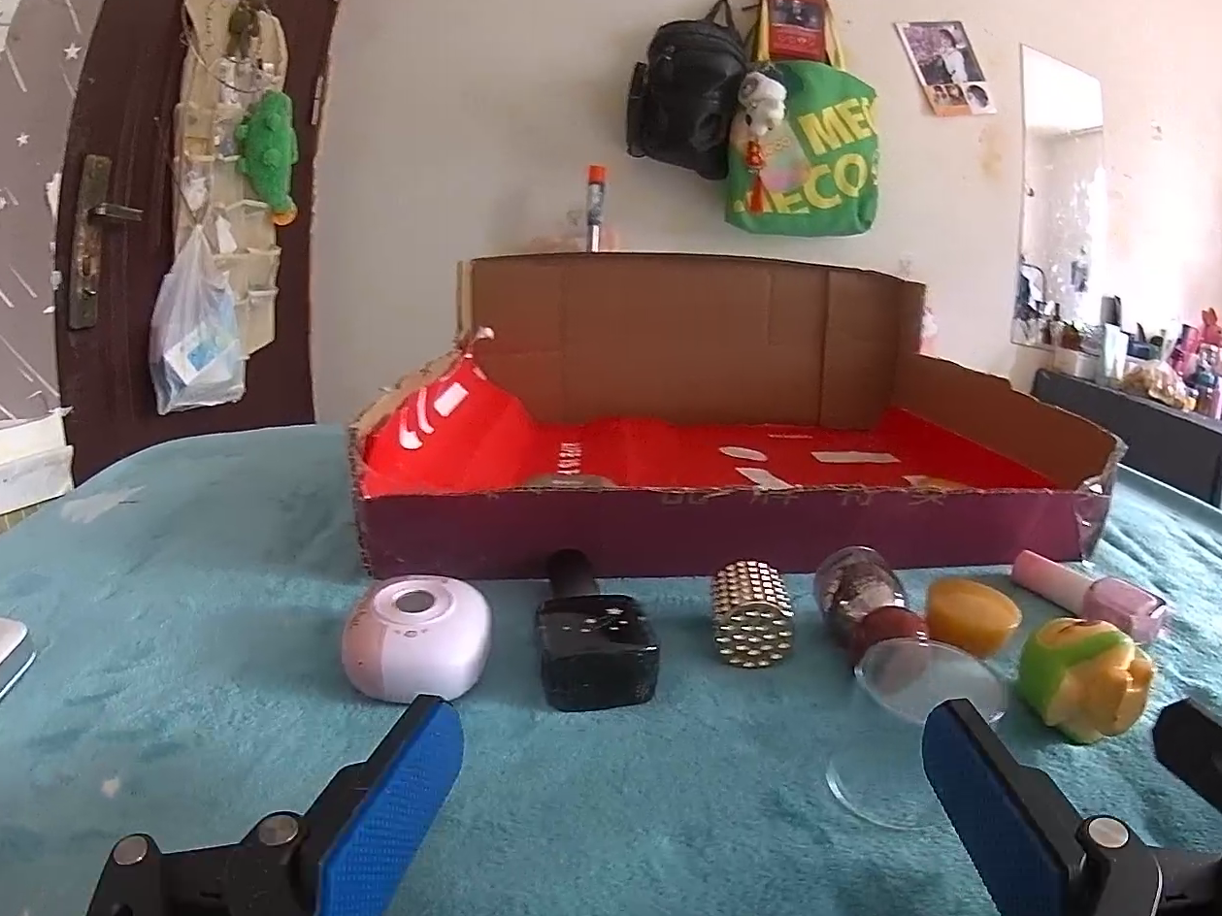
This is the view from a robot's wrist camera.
If the green-and-yellow toy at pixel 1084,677 gets towed away from the middle of the image, which side goes first, left or right?
a) right
b) left
Answer: a) right
If a person has spotted the green-and-yellow toy, is looking rightward in the picture the right advice for finding the black square bottle at pixel 599,646?
a) no
b) yes
Answer: a) no
Looking from the camera, should the label 'the black square bottle at pixel 599,646 is on the left of the pink nail polish bottle at pixel 1139,611' be rejected?
a) yes
b) no
Answer: b) no
